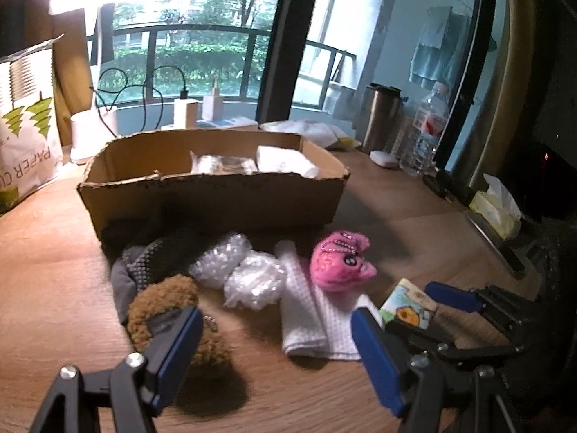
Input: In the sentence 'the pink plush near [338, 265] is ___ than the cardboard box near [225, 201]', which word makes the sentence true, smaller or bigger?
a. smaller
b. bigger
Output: a. smaller
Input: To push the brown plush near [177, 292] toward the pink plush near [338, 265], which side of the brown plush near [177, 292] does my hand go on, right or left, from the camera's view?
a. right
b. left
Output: b. left
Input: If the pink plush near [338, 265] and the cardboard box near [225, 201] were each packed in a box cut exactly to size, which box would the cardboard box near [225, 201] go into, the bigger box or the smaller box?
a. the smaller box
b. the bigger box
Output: b. the bigger box
